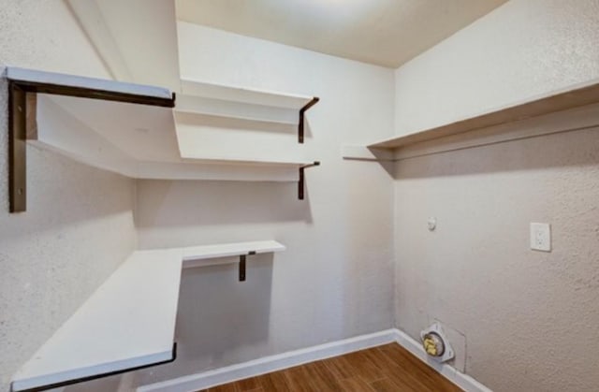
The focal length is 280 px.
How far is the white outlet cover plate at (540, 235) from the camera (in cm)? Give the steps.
Edge pixels: (540, 222), (540, 251)
Physical span ≈ 14.3 cm
Span in the image = 251 - 222 = 29 px
Depth = focal length · physical span / span in the image = 280 · 14.3 / 29 = 138.1 cm
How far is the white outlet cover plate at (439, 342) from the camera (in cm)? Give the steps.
Edge pixels: (427, 327), (446, 362)
Physical span ≈ 27.1 cm
Span in the image = √((446 - 427)² + (362 - 327)²) = 40 px
Depth = focal length · physical span / span in the image = 280 · 27.1 / 40 = 189.7 cm
